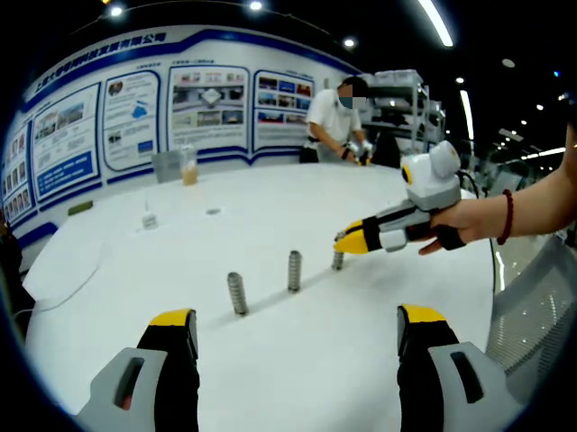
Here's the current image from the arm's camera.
[INFO] person visible: 1
[INFO] drink cup (x, y): column 187, row 166
